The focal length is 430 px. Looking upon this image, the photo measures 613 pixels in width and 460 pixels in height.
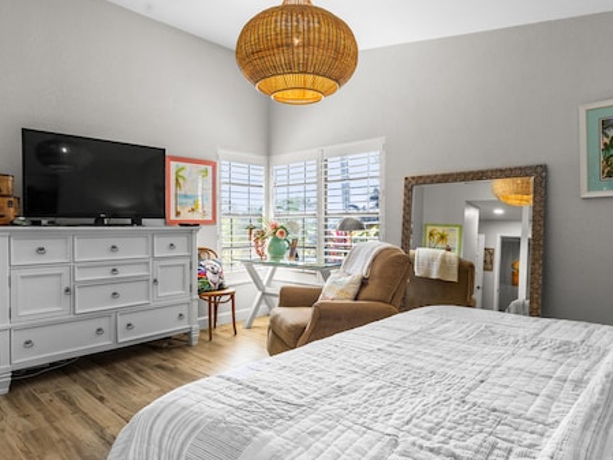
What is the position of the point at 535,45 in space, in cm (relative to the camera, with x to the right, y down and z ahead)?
(179, -144, 322)

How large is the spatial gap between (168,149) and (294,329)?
2336 mm

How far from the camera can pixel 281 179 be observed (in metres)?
5.15

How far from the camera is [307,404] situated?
3.76 ft

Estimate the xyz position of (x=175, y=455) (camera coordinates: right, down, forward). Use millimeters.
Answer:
(-316, 546, 1069)

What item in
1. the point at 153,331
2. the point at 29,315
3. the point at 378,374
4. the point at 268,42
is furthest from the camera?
the point at 153,331

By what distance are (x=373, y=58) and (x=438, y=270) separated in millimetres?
2221

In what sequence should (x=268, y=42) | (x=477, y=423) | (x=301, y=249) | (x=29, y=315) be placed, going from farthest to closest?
(x=301, y=249) → (x=29, y=315) → (x=268, y=42) → (x=477, y=423)

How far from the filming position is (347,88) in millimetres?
4397

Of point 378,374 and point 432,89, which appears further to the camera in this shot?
point 432,89

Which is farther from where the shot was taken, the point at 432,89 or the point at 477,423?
the point at 432,89

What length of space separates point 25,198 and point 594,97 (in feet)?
13.7

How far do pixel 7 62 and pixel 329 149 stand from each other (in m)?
2.86

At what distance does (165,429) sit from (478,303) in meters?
2.96

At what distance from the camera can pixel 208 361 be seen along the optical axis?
11.5 feet

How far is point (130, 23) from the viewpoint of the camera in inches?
154

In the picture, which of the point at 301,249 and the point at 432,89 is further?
the point at 301,249

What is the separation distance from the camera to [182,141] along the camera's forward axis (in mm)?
4352

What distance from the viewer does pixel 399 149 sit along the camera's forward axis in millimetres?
4066

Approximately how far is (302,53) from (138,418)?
5.22 feet

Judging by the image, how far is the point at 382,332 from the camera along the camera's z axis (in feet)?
6.14

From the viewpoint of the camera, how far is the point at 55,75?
348 cm

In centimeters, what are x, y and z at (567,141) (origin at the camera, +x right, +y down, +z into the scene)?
(196, -67, 311)
